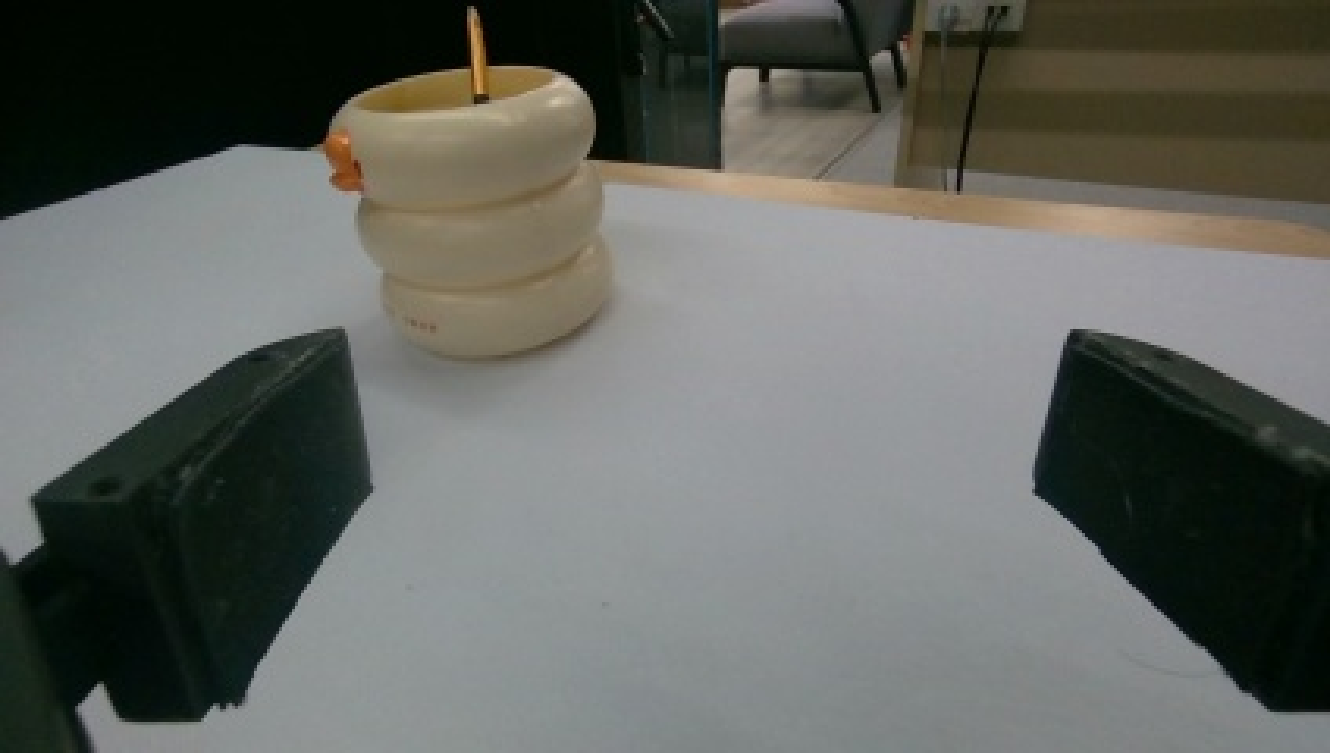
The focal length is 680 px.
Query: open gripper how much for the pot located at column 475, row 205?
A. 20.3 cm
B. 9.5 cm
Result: B
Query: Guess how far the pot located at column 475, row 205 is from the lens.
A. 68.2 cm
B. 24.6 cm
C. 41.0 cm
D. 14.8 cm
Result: B
